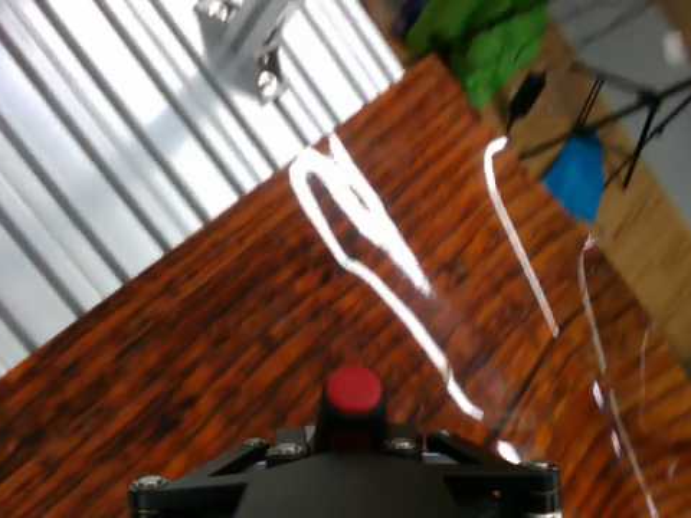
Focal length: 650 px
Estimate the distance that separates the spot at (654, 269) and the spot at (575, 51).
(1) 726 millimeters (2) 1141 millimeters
1
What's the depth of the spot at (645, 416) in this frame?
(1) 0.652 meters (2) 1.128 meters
1
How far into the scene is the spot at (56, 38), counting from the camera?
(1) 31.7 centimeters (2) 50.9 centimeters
2
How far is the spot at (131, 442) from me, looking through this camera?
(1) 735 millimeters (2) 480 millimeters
2
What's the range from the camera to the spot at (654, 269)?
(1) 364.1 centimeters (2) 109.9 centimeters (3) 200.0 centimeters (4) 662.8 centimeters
3
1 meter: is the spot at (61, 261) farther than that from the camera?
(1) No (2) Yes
1
